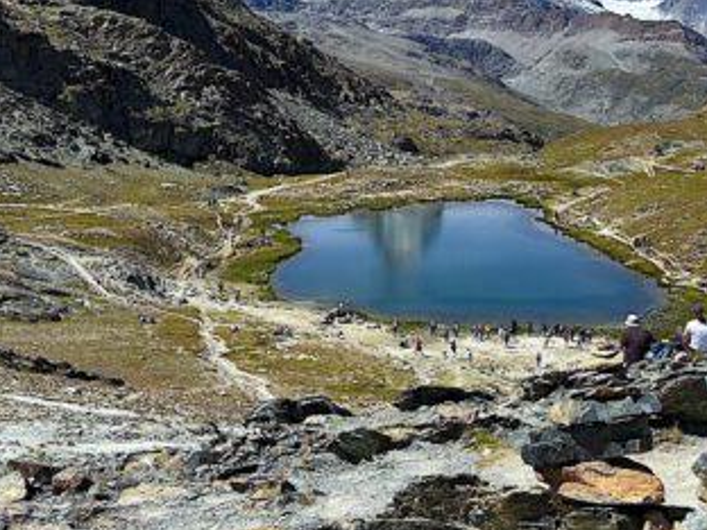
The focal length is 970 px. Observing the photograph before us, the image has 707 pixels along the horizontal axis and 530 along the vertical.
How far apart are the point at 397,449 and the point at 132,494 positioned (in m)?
8.06

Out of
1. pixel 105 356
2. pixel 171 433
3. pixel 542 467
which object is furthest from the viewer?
pixel 105 356

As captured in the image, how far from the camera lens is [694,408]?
2674cm

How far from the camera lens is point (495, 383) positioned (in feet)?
245

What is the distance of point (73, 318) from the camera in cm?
7962

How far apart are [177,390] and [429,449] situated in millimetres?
29157

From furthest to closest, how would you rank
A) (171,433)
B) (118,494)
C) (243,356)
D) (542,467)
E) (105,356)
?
1. (243,356)
2. (105,356)
3. (171,433)
4. (118,494)
5. (542,467)

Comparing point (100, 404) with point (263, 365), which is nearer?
point (100, 404)

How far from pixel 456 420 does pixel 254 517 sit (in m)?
7.55

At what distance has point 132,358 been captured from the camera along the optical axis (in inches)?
2591

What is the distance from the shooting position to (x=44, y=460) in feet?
109

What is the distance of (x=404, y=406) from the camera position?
115 ft

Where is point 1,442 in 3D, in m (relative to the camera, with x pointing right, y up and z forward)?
(-12.30, -6.21, 35.63)

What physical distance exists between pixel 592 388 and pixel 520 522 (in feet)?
31.7

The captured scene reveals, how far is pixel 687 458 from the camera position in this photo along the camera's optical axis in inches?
991

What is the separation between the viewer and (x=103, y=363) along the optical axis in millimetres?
62302

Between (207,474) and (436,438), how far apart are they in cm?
723

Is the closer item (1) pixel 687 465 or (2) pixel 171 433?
(1) pixel 687 465

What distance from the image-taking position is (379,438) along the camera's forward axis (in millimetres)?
30979

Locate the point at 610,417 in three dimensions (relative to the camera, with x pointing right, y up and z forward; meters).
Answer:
(6.47, -3.83, 24.02)

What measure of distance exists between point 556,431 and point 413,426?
8270 millimetres

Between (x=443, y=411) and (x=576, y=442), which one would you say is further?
(x=443, y=411)

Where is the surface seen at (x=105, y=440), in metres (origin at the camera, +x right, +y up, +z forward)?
(-9.15, -6.50, 37.39)
